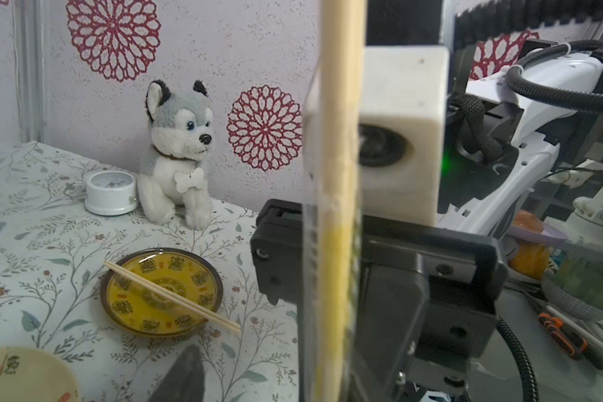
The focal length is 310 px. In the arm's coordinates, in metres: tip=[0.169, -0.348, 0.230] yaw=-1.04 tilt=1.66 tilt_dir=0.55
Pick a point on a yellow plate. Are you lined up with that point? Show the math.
Yellow plate: at (120, 293)
Going straight down, the gripper lands: below the picture
Gap right in the picture: about -0.149 m
Gap up in the picture: about 0.257 m
Picture right, in the arm's axes = (cos(yaw), sin(yaw)) = (cos(-1.04), sin(-1.04)) = (0.506, -0.862)
Picture up, in the arm's axes = (-sin(yaw), cos(yaw)) = (0.862, 0.506)
Move = gap right * picture right + gap up * picture up = -0.149 * (0.506, -0.862) + 0.257 * (0.862, 0.506) = (0.146, 0.258) m
Goal = tip + move = (0.169, -0.348) + (0.146, 0.258) = (0.315, -0.090) m
Distance to move = sqrt(0.146^2 + 0.258^2) = 0.296 m
Lined up (within 0.02 m)? 0.296 >= 0.02, so no
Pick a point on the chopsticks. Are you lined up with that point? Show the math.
Chopsticks: at (171, 297)
Going straight down, the gripper lands: below the picture
Gap right in the picture: about -0.084 m
Gap up in the picture: about 0.249 m
Picture right, in the arm's axes = (cos(yaw), sin(yaw)) = (cos(-1.04), sin(-1.04)) = (0.506, -0.862)
Picture up, in the arm's axes = (-sin(yaw), cos(yaw)) = (0.862, 0.506)
Move = gap right * picture right + gap up * picture up = -0.084 * (0.506, -0.862) + 0.249 * (0.862, 0.506) = (0.172, 0.198) m
Goal = tip + move = (0.169, -0.348) + (0.172, 0.198) = (0.341, -0.150) m
Distance to move = sqrt(0.172^2 + 0.198^2) = 0.262 m
Lined up (within 0.02 m)? 0.262 >= 0.02, so no
